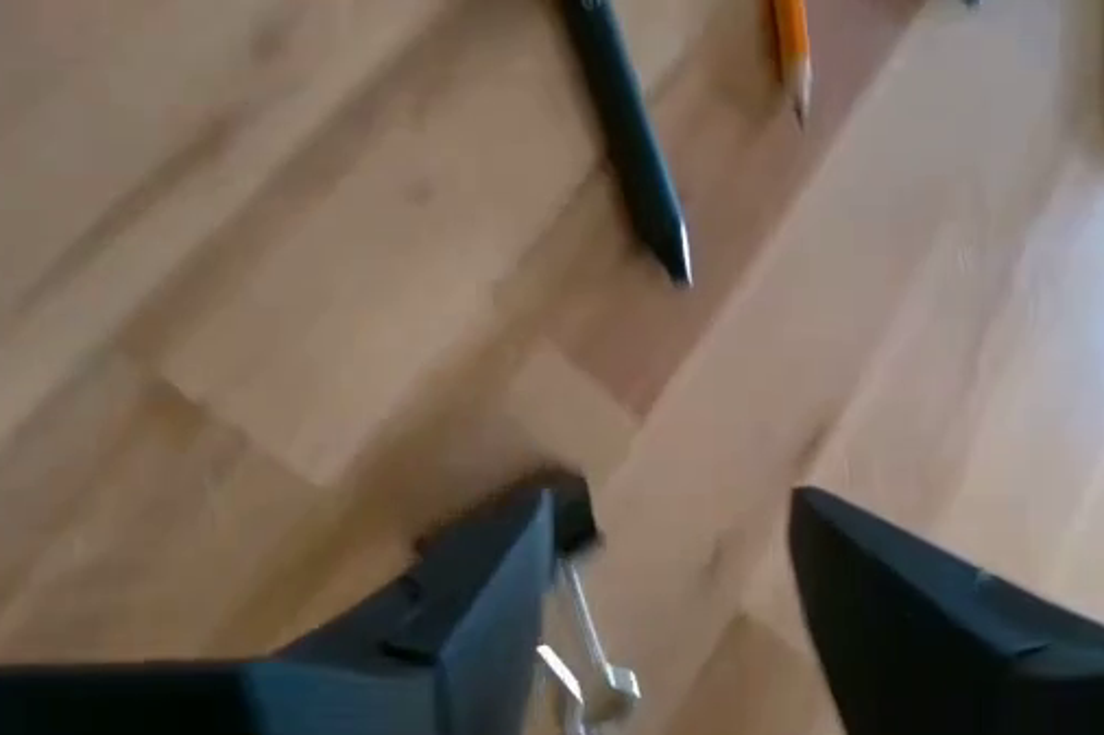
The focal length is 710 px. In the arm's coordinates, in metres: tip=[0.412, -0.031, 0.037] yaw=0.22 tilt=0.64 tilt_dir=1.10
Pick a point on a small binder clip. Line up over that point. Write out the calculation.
Small binder clip: pixel (570, 524)
Where the gripper would land: (573, 503)
Offset right in the image ≈ -0.001 m
Offset up in the image ≈ -0.005 m
Image right, in the arm's axes = (cos(yaw), sin(yaw)) = (cos(0.22), sin(0.22)) = (0.976, 0.218)
Image up, in the arm's axes = (-sin(yaw), cos(yaw)) = (-0.218, 0.976)
Move = offset right · image right + offset up · image up = -0.001 · (0.976, 0.218) + (-0.005) · (-0.218, 0.976) = (0.000, -0.005) m
New position = tip + move = (0.412, -0.031) + (0.000, -0.005) = (0.412, -0.036) m
Distance to move = √(0.000² + (-0.005)²) = 0.005 m
Lined up before moving (within 0.02 m)? 0.005 < 0.02, so yes
